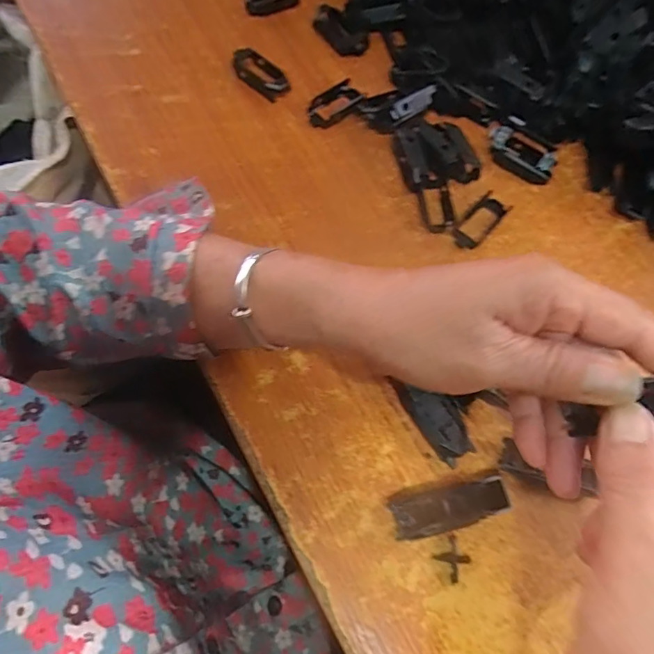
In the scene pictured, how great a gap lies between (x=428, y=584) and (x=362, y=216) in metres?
0.24

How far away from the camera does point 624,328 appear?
0.611ft

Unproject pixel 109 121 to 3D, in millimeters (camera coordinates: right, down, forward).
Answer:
(-161, -152, 349)

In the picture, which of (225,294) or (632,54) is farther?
(632,54)

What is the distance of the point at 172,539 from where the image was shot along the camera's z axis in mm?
310

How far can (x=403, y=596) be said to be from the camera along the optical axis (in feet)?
0.82

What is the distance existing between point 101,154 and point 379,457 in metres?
0.28

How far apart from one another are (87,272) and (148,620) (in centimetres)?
17.0

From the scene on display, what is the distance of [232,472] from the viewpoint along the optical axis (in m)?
0.42

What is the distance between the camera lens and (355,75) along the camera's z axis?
1.278 ft

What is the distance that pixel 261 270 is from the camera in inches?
8.84

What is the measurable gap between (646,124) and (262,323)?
1.051 ft

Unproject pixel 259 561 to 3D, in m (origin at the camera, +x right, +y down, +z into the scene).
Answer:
(-0.051, 0.177, 0.356)

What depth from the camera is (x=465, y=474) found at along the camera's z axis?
0.28 meters

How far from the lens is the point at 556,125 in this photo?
1.229 feet

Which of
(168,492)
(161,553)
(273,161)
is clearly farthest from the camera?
(273,161)

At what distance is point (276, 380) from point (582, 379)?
167 millimetres

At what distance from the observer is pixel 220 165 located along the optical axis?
345 mm

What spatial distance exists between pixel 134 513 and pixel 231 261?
173 mm

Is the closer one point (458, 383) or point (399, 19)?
point (458, 383)

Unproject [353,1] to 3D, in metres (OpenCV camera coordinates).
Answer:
(0.023, -0.283, 0.410)

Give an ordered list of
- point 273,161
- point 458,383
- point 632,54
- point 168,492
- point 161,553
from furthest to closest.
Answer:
point 632,54 > point 273,161 > point 168,492 > point 161,553 > point 458,383

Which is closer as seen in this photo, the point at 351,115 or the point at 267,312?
the point at 267,312
